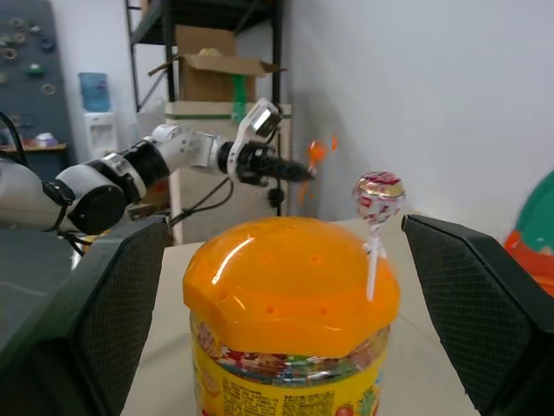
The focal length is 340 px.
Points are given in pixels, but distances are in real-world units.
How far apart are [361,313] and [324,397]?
52 millimetres

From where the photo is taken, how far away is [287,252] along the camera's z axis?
212 millimetres

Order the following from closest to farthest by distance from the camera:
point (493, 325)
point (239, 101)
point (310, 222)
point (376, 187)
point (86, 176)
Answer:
point (493, 325), point (376, 187), point (310, 222), point (86, 176), point (239, 101)

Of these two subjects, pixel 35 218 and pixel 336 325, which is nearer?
pixel 336 325

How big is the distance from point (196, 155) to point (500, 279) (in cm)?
44.7

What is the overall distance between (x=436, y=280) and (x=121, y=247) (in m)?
0.07

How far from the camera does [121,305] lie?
0.223 feet

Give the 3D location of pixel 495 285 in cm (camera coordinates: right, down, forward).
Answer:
(4.3, 1.5, 6.4)

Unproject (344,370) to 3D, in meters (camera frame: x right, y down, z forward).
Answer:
(0.041, 0.093, 0.192)

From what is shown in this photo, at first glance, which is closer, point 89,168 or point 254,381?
point 254,381

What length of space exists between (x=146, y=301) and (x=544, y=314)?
0.08 m

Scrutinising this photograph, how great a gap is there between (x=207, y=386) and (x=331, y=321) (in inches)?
3.81

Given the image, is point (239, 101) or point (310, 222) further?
point (239, 101)

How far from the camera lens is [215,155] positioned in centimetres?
47.2

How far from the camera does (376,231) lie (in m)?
0.18

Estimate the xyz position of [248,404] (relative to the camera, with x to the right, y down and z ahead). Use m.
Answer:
(-0.013, 0.114, 0.196)

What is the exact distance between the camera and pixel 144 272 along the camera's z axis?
81 millimetres

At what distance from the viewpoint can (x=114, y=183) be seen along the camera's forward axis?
15.41 inches

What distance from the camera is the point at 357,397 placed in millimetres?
201

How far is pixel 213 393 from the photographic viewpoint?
0.696 feet

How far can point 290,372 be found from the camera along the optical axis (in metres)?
0.19

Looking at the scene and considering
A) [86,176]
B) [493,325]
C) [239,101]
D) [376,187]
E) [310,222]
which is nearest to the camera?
[493,325]

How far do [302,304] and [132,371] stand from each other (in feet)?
0.40
